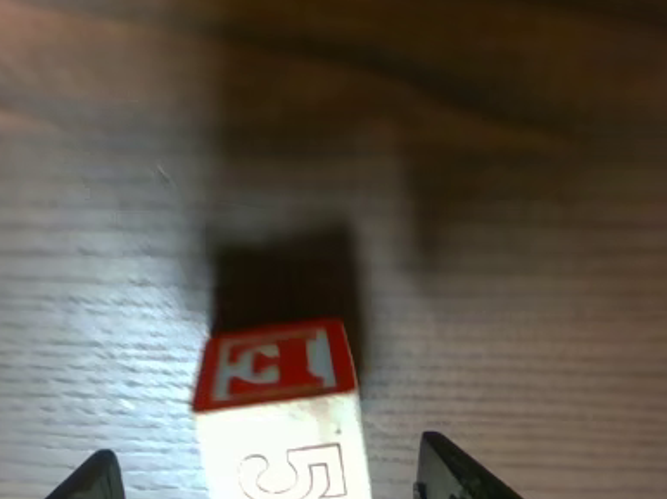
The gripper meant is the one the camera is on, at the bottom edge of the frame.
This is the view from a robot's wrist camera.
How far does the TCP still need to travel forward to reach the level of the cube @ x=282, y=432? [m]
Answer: 0.006 meters along the approach axis.
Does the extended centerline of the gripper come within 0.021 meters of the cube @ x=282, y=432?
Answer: Yep.
